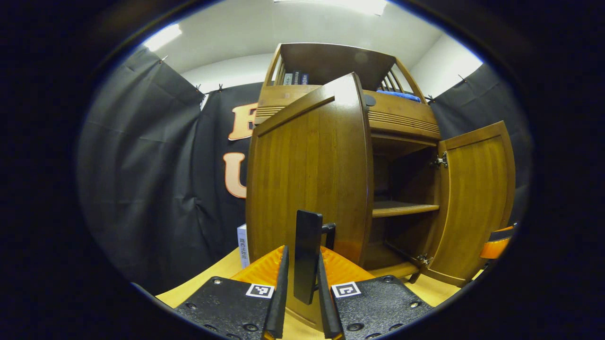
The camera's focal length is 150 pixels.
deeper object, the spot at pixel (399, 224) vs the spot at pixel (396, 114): The spot at pixel (399, 224).
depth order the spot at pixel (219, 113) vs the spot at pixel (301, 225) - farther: The spot at pixel (219, 113).
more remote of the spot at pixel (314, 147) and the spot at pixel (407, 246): The spot at pixel (407, 246).
